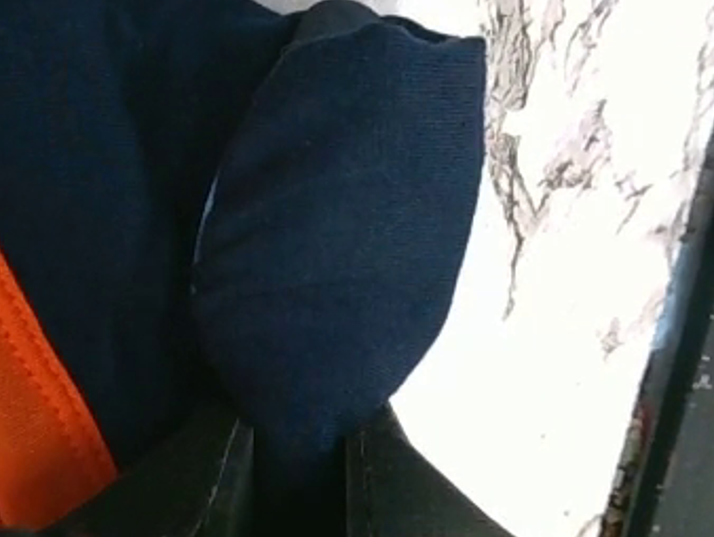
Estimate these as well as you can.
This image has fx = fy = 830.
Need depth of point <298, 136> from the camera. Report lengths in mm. 105 mm
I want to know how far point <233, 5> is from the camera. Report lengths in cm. 12.9 cm
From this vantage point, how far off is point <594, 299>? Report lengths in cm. 21.2 cm
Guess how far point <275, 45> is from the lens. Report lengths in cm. 12.7 cm
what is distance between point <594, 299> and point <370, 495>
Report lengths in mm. 140 mm
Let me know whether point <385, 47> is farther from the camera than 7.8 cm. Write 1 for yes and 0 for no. 1
